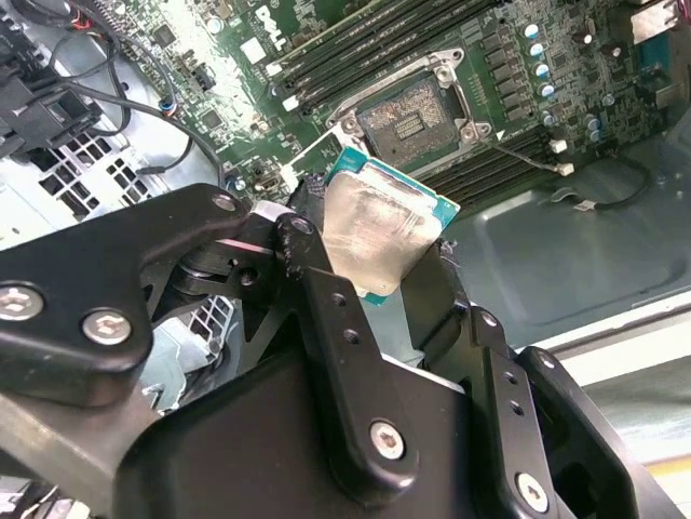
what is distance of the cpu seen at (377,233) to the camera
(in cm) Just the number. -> 15
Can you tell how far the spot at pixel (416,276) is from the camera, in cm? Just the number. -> 15
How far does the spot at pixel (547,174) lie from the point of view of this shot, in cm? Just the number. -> 32
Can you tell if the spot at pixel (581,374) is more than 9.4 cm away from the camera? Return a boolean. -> True
